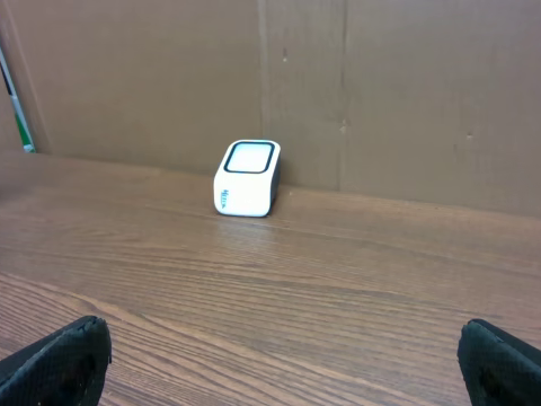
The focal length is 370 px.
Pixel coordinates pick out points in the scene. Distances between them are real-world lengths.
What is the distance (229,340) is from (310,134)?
1.301 feet

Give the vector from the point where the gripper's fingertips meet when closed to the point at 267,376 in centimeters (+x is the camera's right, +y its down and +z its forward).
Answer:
(-0.6, 11.0, 21.1)

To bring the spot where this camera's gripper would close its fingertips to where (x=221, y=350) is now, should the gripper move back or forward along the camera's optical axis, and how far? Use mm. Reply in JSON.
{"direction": "forward", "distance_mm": 239}

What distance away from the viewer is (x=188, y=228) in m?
0.546

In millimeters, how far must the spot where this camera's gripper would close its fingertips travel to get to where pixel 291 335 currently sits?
266

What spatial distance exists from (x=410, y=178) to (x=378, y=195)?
6.3 centimetres

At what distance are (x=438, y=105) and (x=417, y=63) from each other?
6.9 cm

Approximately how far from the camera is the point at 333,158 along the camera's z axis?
63.4 centimetres

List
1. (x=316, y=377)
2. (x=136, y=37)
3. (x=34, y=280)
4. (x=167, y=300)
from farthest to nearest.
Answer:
(x=136, y=37)
(x=34, y=280)
(x=167, y=300)
(x=316, y=377)

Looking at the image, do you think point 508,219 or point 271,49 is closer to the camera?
point 508,219

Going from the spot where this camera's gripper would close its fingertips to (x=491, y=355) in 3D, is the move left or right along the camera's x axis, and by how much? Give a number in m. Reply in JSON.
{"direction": "right", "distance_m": 0.045}

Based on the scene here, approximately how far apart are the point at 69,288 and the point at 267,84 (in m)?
0.429

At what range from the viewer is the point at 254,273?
43.8 cm

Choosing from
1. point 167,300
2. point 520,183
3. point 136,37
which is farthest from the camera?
point 136,37

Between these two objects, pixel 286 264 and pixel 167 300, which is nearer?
pixel 167 300

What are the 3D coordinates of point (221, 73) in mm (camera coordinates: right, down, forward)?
(-87, -232, 659)

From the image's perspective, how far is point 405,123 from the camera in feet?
1.841

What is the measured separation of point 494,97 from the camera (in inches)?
19.53

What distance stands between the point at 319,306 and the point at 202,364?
0.427 ft

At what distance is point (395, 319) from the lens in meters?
0.356

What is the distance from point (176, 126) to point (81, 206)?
23.9 cm

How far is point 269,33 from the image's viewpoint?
593 mm

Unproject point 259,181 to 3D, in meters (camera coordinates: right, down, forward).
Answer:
(-0.015, -0.033, 0.548)

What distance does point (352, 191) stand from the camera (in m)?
0.644

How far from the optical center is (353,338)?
1.102ft

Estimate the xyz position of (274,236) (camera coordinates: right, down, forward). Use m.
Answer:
(0.006, 0.047, 0.515)

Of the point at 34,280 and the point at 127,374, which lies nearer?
the point at 127,374
